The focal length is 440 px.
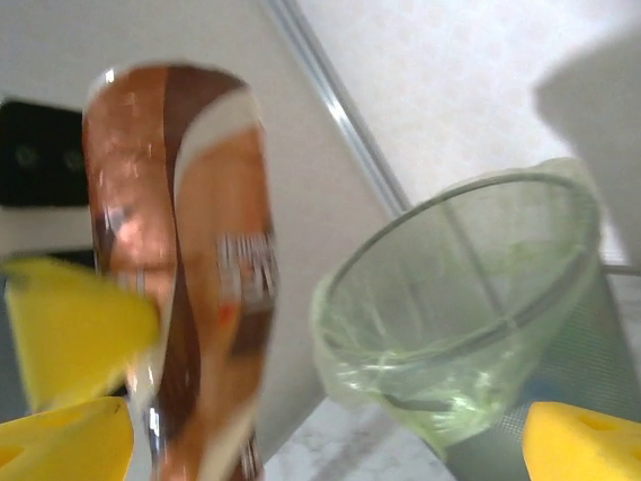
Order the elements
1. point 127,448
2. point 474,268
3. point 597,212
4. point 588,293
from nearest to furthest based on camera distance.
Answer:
point 127,448
point 588,293
point 597,212
point 474,268

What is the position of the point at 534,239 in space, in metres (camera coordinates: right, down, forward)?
(0.235, -0.001, 0.483)

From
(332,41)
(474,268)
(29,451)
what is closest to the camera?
(29,451)

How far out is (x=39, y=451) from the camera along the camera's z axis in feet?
0.221

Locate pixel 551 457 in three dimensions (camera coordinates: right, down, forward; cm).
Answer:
(4.4, 4.1, 8.2)

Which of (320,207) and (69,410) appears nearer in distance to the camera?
(69,410)

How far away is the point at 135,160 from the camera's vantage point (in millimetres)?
127

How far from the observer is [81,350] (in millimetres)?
115

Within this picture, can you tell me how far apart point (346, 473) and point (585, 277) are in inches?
18.54

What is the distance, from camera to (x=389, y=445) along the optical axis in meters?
0.620

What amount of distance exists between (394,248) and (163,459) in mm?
415

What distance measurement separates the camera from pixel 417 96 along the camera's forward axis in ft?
2.399

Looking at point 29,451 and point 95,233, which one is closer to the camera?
point 29,451

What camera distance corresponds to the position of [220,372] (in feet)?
0.438

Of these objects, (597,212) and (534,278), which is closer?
(597,212)

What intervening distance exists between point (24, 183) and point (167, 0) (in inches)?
25.52

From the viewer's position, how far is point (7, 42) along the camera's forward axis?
0.589 m

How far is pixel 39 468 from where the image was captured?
0.214ft

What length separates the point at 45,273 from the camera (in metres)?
0.132

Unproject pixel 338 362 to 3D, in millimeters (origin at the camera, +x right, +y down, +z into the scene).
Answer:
(14, 96, 347)

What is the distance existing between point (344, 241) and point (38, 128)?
29.38 inches

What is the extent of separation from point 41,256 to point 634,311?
669 millimetres

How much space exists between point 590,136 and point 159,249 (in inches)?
23.82
